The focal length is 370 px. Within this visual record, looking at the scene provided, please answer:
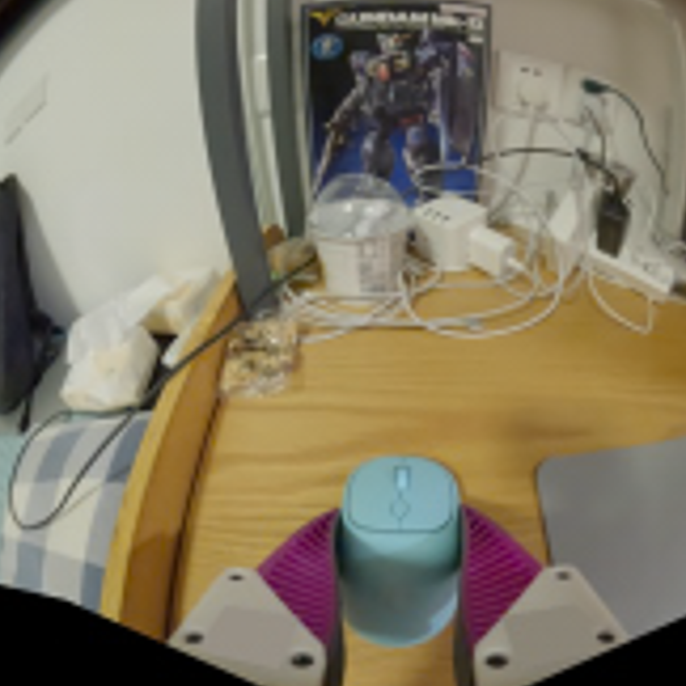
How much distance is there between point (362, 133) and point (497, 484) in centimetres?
38.4

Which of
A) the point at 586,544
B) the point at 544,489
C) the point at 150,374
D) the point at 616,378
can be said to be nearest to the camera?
the point at 586,544

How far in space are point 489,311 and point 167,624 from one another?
38.6 cm

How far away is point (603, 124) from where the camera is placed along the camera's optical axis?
363 millimetres

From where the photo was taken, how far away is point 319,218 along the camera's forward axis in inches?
13.13

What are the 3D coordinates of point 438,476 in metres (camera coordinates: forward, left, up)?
(0.138, -0.037, -0.053)

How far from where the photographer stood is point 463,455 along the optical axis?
238 millimetres

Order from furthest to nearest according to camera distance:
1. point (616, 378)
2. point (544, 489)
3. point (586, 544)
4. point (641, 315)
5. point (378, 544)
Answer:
1. point (641, 315)
2. point (616, 378)
3. point (544, 489)
4. point (586, 544)
5. point (378, 544)

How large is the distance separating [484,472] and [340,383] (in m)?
0.13

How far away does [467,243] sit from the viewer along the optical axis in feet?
1.26

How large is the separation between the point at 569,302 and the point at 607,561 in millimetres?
278

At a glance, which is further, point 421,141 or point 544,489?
point 421,141

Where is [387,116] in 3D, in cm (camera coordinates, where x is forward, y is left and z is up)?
(36.2, -4.1, 25.9)

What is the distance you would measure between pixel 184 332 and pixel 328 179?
299mm

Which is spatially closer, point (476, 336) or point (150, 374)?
point (476, 336)

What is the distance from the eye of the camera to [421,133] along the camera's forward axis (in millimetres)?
371

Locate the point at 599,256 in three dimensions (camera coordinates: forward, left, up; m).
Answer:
(0.372, -0.312, 0.116)

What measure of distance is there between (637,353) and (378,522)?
328 millimetres

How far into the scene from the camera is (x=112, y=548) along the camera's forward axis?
0.528 ft

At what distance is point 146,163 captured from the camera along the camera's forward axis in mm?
488

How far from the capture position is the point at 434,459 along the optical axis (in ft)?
0.78

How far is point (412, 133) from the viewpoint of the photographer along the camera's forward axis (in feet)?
1.22

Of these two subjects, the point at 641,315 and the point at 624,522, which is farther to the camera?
the point at 641,315
